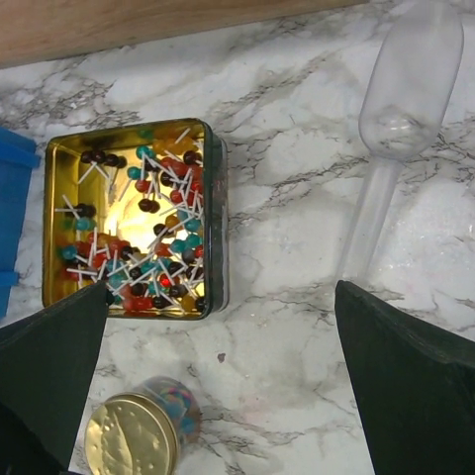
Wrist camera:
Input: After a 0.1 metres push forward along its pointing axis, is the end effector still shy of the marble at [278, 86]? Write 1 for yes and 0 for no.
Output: 1
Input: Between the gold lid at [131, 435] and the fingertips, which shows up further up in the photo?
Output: The fingertips.
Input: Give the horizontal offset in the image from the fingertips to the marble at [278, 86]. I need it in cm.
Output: 4.9 centimetres right.
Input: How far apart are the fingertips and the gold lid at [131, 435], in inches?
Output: 9.1 inches.
